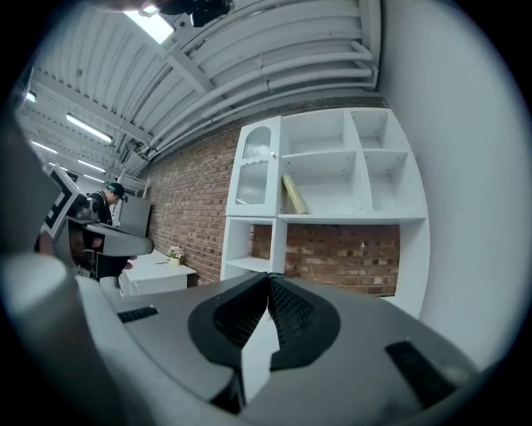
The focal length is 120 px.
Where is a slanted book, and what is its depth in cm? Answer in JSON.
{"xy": [292, 195], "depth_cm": 60.1}
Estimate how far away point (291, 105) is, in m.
1.098
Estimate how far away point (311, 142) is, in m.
0.825
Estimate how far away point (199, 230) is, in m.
1.197
